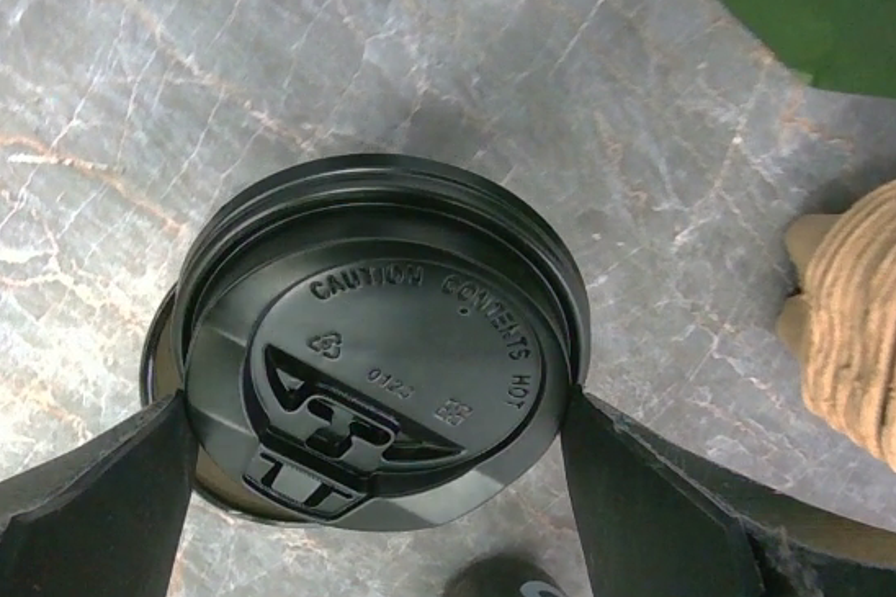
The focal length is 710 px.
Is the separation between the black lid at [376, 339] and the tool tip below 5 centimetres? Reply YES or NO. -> YES.
